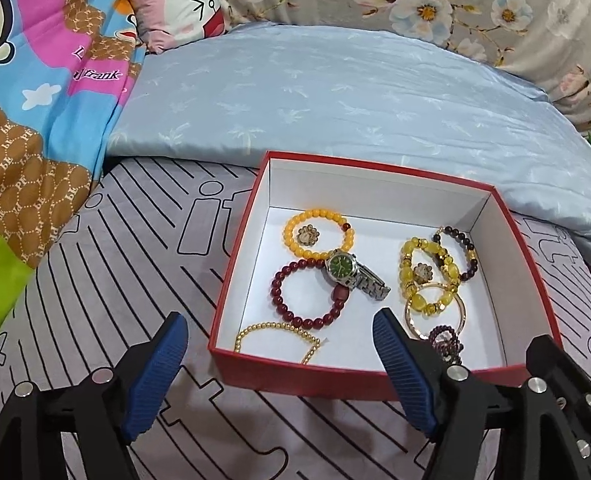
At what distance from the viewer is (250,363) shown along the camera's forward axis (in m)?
0.137

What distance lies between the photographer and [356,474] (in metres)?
0.144

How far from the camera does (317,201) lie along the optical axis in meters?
0.289

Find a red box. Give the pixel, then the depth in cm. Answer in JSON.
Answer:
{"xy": [301, 367], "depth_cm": 13.2}

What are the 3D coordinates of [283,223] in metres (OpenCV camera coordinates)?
(-0.011, -0.016, 0.285)

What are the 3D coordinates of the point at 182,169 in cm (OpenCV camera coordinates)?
(-13.3, -8.3, 33.4)

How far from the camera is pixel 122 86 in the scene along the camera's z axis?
0.384m

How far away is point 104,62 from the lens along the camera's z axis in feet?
1.320

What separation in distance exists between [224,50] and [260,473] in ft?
2.543

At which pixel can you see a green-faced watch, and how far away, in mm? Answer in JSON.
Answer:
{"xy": [343, 269], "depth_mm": 233}

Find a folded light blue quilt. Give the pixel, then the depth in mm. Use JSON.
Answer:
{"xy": [327, 103], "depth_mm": 409}

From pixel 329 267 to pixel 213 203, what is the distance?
139mm

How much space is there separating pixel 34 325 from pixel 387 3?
1.141 metres

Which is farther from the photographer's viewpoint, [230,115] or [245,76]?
[245,76]

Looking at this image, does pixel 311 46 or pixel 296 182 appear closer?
pixel 296 182

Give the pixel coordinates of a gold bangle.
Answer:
(434, 308)

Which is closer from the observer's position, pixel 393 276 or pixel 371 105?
pixel 393 276

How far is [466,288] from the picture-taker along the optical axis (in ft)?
0.808

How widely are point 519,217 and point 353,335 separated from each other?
0.298 metres

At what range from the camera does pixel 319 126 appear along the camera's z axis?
35.6 centimetres

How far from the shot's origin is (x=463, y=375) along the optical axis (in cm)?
7.0
